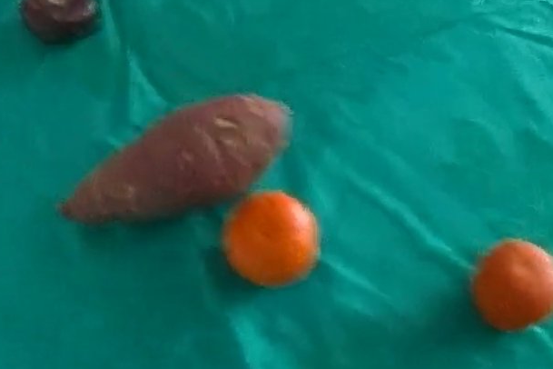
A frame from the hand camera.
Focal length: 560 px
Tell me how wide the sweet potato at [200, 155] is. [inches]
1.4 inches
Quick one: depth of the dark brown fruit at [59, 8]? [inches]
10.4 inches
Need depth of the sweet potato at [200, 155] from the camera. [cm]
20.5 centimeters
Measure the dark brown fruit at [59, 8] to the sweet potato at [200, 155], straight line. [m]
0.137 meters
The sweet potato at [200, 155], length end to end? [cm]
9.1 centimeters
